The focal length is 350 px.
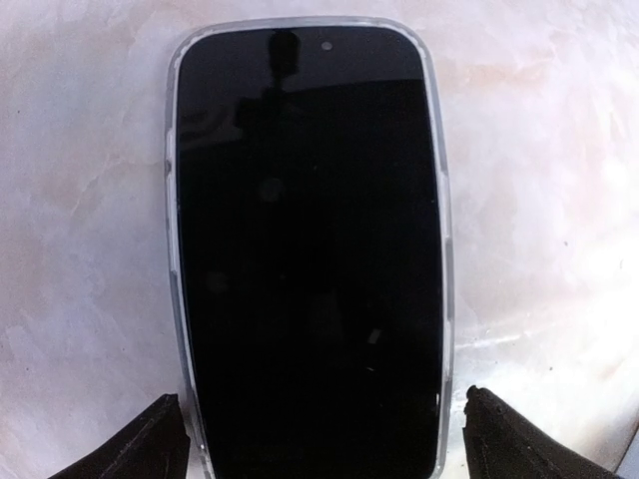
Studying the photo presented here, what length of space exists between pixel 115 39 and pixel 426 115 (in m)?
0.108

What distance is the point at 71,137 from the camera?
0.094 meters

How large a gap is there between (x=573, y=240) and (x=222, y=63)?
134 mm

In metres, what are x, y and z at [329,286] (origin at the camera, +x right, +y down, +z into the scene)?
(0.003, 0.012, 0.094)

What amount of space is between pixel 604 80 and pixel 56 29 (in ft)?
0.758

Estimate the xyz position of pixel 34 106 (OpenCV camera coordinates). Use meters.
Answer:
(-0.105, -0.049, 0.093)

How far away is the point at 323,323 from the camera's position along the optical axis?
0.307 ft

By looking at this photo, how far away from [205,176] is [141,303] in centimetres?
4.3

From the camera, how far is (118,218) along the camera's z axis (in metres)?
0.096

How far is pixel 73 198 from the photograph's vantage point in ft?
0.310

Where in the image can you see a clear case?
[447, 215]

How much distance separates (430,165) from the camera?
3.76 inches

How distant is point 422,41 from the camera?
10.3cm

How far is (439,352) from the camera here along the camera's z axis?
0.321 feet

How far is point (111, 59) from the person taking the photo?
0.095 meters
